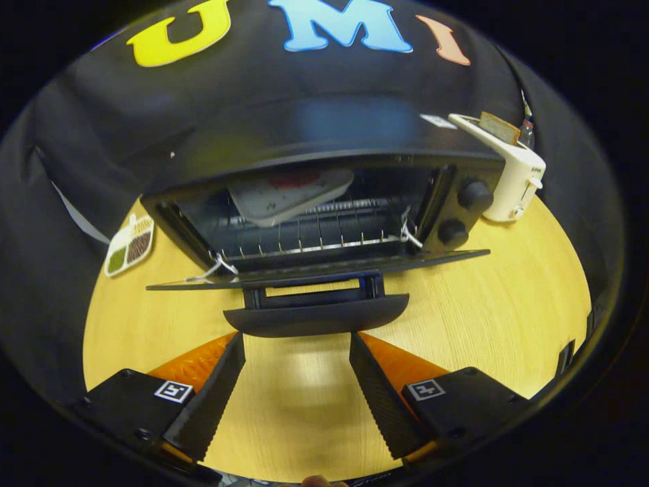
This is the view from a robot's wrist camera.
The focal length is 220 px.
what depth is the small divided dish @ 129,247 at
28.9 cm
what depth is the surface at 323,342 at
20.0 cm
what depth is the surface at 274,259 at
24.4 cm
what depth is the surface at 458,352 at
17.2 cm
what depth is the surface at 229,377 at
9.6 cm
